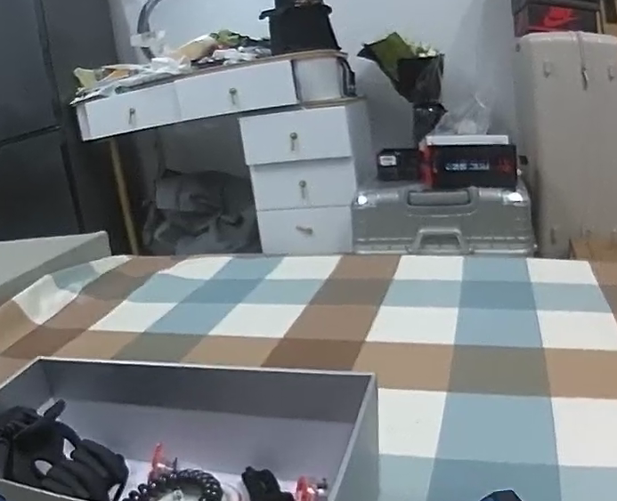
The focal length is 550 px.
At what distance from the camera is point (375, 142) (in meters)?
2.010

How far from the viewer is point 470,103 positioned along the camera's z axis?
158.2cm

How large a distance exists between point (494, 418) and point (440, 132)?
1.432 m

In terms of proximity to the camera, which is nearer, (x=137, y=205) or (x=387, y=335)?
(x=387, y=335)

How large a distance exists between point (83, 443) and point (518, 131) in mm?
1754

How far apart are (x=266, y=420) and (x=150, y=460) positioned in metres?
0.077

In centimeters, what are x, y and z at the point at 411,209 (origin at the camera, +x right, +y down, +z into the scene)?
(26.0, -10.6, 136.9)

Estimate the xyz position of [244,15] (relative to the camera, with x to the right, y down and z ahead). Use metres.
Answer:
(-0.219, -0.900, 1.944)

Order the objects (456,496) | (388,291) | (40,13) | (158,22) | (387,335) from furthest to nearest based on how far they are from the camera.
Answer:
1. (158,22)
2. (40,13)
3. (388,291)
4. (387,335)
5. (456,496)

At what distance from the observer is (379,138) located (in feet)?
6.560

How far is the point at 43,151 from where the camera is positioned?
1856 millimetres

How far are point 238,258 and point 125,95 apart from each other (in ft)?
4.444

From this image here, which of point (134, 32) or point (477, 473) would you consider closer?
point (477, 473)

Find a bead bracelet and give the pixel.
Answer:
(181, 481)

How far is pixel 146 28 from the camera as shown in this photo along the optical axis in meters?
2.024

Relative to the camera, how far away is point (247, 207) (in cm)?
199.7

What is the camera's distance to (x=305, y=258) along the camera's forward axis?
0.589 m

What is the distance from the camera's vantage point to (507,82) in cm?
183.5
